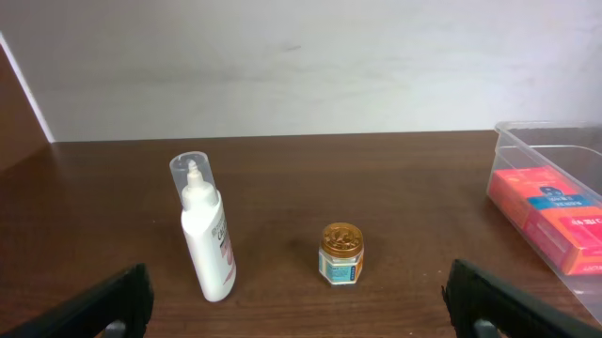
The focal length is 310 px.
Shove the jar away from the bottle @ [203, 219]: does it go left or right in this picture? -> right
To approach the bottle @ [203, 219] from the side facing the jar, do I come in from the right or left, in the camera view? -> right
